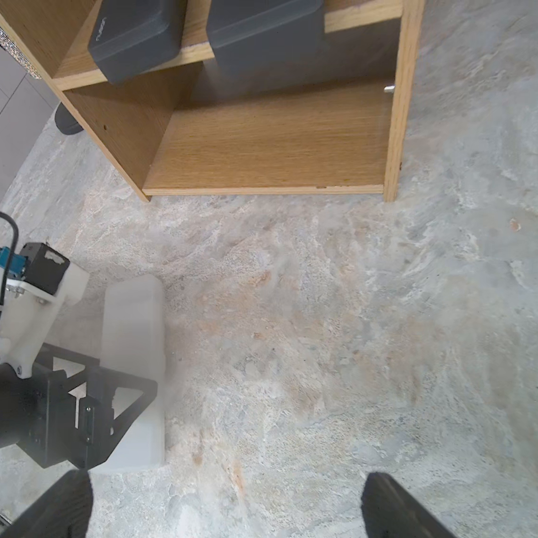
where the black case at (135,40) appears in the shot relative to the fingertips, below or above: above
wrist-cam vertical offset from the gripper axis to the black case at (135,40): up by 0.142 metres
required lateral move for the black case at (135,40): left
